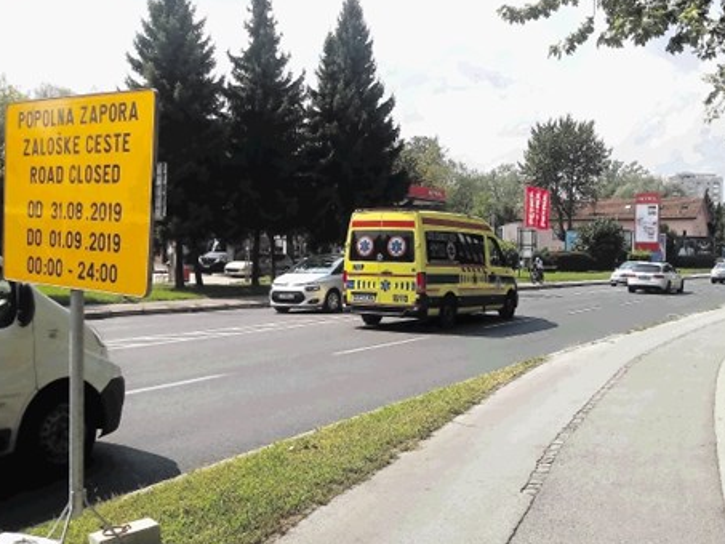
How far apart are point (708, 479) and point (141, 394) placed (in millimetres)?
6666

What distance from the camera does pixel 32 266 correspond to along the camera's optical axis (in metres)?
4.61

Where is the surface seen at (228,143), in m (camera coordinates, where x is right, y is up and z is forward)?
(-5.58, 5.36, 36.27)

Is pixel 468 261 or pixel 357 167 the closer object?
pixel 468 261

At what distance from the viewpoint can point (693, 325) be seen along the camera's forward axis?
64.5 ft

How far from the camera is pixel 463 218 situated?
20.4 meters

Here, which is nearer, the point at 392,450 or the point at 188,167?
the point at 392,450

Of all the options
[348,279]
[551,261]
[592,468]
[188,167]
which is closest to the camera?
[592,468]

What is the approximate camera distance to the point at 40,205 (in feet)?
15.0

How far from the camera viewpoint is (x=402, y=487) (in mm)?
5920

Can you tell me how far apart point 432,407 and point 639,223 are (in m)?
69.7

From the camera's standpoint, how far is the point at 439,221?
19298 mm

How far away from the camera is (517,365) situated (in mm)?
12589

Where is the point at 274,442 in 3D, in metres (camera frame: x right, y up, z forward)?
(-0.78, -1.52, 7.72)

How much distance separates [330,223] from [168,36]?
12283 mm

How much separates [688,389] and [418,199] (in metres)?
50.0

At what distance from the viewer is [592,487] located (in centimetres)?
588

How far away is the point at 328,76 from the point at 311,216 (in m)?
8.77

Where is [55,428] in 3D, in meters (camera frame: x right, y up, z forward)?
(-2.30, -1.17, 6.58)

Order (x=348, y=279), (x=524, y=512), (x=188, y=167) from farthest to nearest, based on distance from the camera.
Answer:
(x=188, y=167) → (x=348, y=279) → (x=524, y=512)

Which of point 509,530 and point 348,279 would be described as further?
point 348,279

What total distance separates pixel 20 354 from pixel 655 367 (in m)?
8.77

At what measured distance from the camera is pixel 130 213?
4.22 metres
